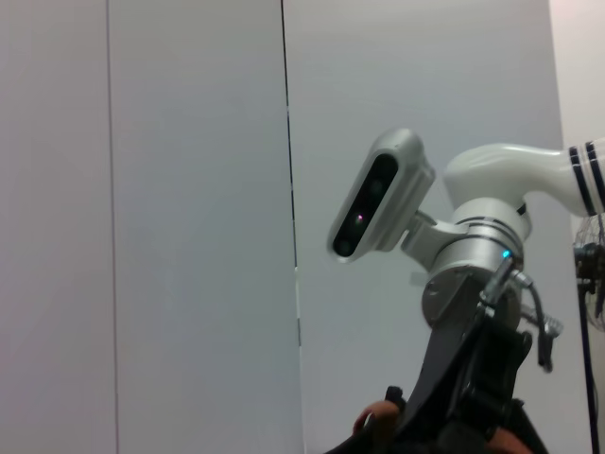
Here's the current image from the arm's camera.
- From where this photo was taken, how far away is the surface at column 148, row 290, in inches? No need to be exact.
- 24 in
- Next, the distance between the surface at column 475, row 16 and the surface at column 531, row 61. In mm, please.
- 106 mm
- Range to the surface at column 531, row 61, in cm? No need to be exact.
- 80 cm
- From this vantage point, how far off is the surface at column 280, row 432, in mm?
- 837 mm
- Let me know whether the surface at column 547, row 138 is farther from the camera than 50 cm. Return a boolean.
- true
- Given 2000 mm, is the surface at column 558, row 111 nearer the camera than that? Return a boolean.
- true
